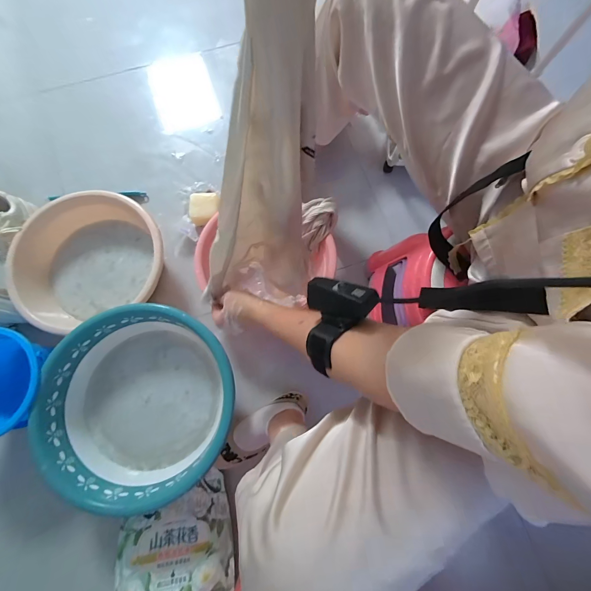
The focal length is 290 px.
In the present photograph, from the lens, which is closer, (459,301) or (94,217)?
(459,301)

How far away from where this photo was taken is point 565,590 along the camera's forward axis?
0.627 meters

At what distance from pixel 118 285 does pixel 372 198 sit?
692 mm

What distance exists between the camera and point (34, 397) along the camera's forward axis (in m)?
0.555

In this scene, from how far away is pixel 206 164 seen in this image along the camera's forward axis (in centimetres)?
80.6

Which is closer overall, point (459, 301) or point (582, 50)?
point (459, 301)

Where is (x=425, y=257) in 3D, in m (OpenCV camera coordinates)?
(0.208, -0.061, 0.470)

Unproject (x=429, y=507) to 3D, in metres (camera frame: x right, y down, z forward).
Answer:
(0.105, 0.166, 0.229)

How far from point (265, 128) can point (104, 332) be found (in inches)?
20.98

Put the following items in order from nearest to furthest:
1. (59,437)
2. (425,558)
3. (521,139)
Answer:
1. (425,558)
2. (521,139)
3. (59,437)

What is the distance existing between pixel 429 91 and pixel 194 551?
0.883 meters

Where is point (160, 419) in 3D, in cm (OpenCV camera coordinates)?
(-28.1, 25.9, 61.2)

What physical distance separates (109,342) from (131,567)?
440 mm

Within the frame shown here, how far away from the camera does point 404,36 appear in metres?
0.362

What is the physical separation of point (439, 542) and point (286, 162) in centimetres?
38.4

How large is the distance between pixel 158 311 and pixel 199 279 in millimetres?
104

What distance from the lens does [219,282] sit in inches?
18.86

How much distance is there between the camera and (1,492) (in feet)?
2.576

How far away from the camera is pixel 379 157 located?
2.735 ft

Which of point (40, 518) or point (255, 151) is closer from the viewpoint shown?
point (255, 151)

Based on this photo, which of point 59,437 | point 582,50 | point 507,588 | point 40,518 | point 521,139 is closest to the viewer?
point 521,139

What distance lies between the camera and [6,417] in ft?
1.912

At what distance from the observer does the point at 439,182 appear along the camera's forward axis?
0.422 m
